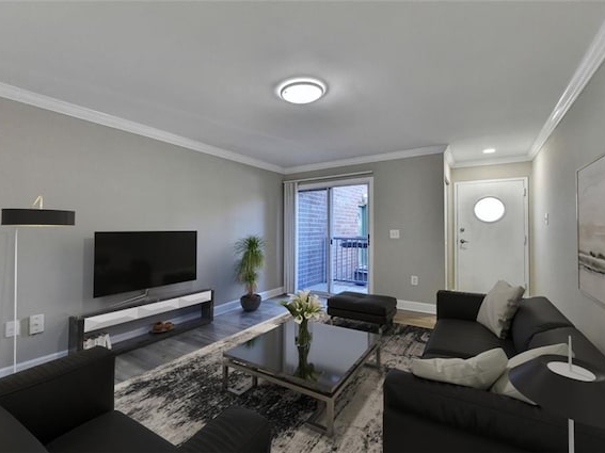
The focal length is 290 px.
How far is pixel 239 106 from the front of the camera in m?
2.85

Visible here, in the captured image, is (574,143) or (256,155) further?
(256,155)

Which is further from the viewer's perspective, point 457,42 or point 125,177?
point 125,177

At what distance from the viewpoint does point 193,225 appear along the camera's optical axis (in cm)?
400

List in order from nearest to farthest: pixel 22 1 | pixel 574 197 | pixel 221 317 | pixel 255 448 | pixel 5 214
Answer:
pixel 255 448, pixel 22 1, pixel 5 214, pixel 574 197, pixel 221 317

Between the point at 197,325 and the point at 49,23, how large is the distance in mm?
3152

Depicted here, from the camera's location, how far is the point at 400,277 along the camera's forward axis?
4627 mm

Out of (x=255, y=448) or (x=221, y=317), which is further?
(x=221, y=317)

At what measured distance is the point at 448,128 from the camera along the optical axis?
11.7 ft

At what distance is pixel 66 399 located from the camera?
126 centimetres

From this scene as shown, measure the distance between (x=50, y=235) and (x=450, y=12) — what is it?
3.60 meters

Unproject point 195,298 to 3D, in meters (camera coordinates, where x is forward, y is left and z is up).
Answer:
(3.66, 1.36, -0.92)

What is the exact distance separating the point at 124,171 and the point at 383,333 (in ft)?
11.7

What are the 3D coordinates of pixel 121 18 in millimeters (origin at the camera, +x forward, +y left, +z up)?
(1664, 1059, 1212)

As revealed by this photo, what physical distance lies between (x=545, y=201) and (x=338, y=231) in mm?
2935

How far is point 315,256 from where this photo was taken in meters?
5.62

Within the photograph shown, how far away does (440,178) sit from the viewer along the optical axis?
4.33m

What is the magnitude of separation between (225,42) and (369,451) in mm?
2657

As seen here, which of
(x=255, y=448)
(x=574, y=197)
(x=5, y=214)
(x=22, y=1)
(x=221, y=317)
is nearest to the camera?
(x=255, y=448)

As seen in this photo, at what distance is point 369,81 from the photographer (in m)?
2.40

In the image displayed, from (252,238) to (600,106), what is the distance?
3950 millimetres

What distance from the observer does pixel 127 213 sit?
3262 mm

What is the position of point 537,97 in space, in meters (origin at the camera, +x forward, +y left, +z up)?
(2.75, -2.15, 1.19)
